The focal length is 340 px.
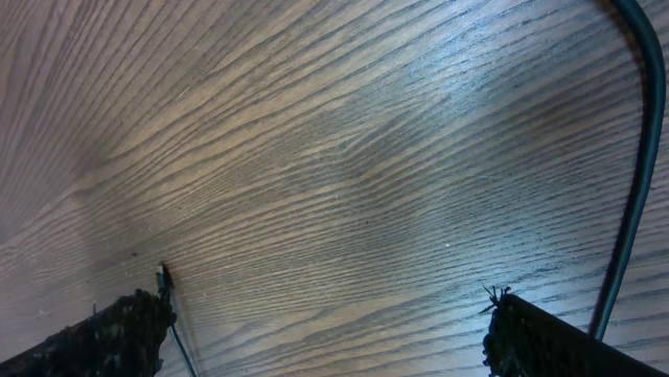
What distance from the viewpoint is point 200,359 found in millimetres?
304

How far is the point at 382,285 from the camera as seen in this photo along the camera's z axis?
0.196m

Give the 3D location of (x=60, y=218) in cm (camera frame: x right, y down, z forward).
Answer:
(-27.1, 3.1, 33.5)

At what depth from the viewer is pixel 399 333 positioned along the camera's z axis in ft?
0.657

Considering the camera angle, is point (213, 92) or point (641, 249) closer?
point (641, 249)

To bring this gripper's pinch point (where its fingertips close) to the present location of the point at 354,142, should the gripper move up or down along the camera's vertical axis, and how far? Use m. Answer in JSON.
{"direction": "up", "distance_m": 0.058}

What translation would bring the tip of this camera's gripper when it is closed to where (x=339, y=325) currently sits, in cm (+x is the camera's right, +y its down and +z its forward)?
(0.5, 5.4, 12.4)

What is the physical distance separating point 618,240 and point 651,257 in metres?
0.013

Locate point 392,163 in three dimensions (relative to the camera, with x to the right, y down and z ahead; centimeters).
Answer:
(3.1, -1.2, 17.1)

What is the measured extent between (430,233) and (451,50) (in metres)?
0.087

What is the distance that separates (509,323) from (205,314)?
25.3cm

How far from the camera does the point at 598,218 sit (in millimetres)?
140

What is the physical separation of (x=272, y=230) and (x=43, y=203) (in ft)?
0.922

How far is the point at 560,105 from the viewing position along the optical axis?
134 millimetres

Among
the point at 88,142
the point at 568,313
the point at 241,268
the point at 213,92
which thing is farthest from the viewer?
the point at 88,142

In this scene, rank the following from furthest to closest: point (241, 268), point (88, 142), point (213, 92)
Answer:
1. point (88, 142)
2. point (241, 268)
3. point (213, 92)

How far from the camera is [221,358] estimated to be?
28.8cm

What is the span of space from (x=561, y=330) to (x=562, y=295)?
0.105 m

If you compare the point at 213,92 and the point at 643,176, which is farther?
the point at 213,92

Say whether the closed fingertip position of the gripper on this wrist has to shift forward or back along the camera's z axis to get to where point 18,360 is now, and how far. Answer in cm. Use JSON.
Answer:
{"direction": "back", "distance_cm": 3.8}

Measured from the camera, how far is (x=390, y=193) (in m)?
0.176

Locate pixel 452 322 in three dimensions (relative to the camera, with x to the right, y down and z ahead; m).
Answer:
(0.065, 0.073, 0.183)

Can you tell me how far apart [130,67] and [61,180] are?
0.160 meters

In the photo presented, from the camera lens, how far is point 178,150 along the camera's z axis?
23.4 cm

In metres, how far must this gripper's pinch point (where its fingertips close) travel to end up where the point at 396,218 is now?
0.093

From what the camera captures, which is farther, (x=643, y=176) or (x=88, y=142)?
(x=88, y=142)

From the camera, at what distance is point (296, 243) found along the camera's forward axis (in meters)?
0.213
